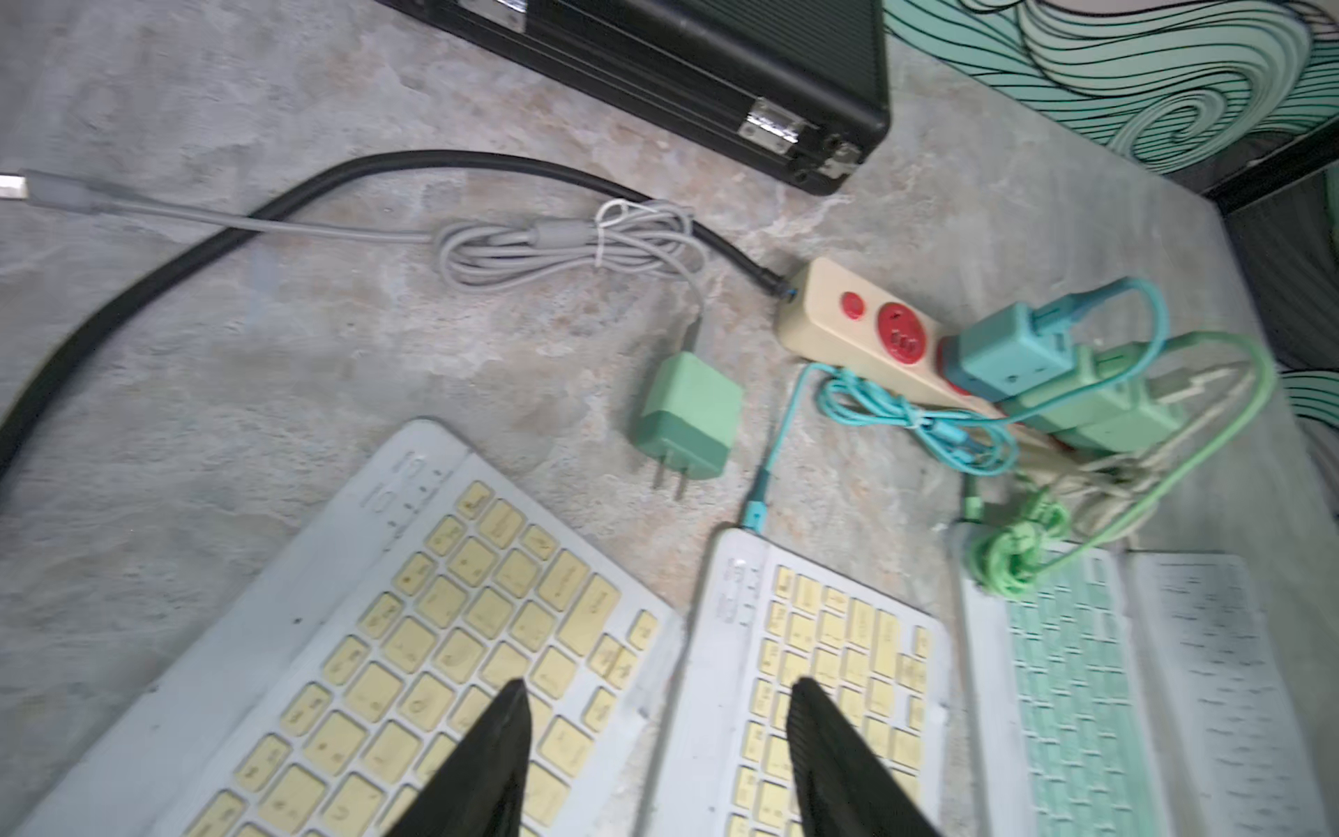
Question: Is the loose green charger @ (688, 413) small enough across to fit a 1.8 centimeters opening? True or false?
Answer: False

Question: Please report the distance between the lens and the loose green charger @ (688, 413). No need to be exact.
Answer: About 21 centimeters

